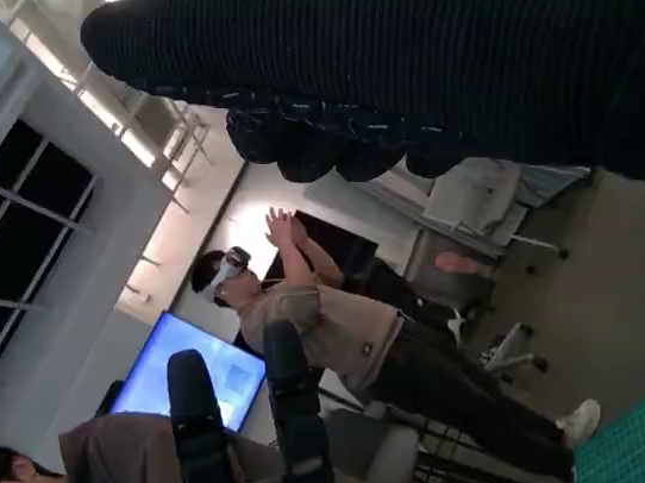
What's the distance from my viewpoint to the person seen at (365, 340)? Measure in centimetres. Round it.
134 centimetres
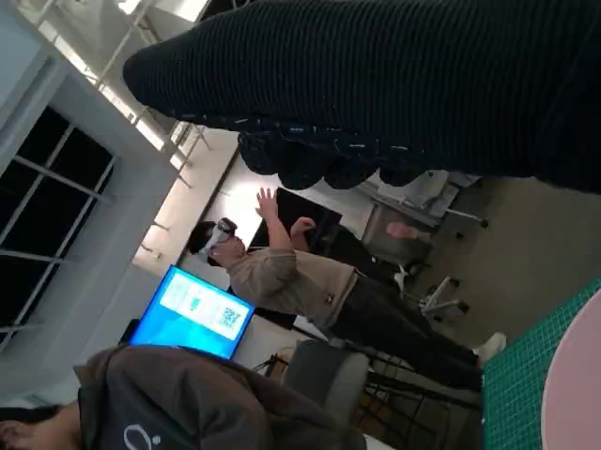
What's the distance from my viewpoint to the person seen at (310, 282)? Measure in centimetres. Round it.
140 centimetres
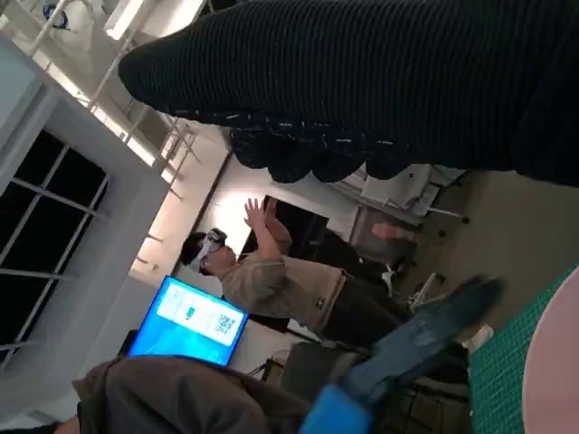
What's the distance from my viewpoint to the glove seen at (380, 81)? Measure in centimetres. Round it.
8 centimetres
